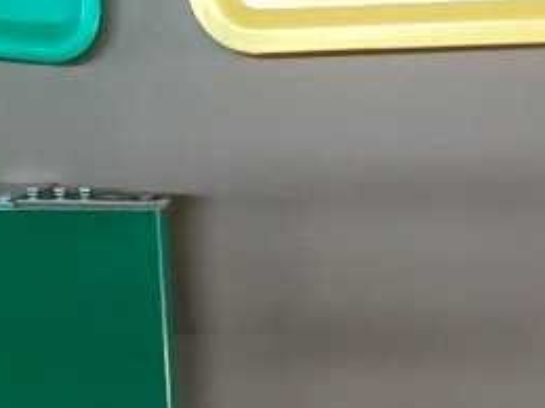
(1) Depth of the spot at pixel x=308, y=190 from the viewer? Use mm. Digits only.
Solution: 522
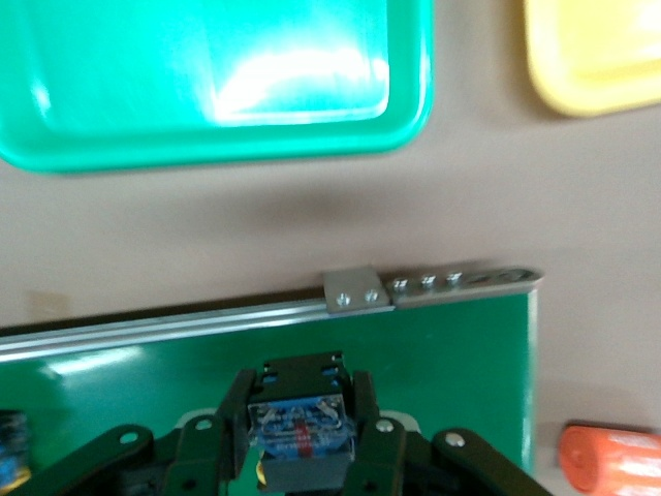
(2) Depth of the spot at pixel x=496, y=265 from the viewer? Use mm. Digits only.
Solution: 275
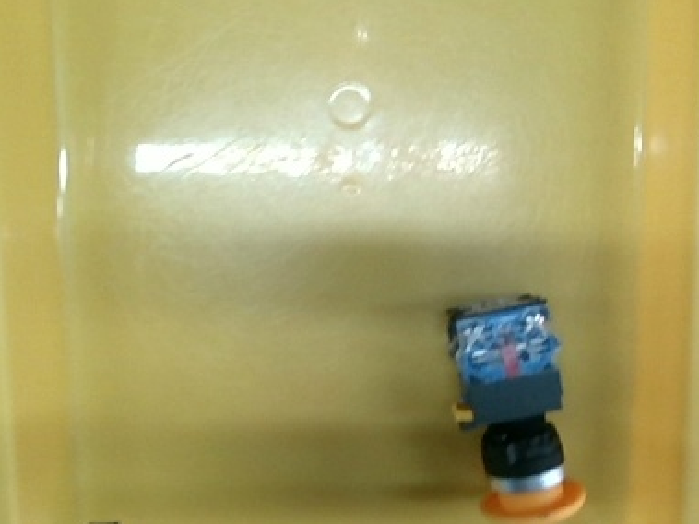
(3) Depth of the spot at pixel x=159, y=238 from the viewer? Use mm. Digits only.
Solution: 270
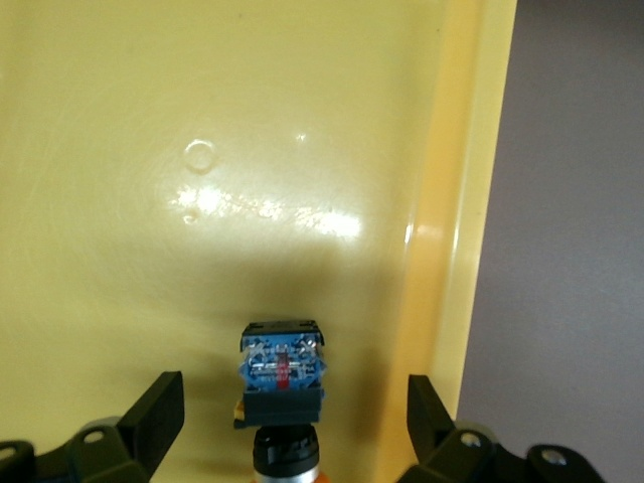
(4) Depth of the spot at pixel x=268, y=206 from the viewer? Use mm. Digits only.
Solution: 190
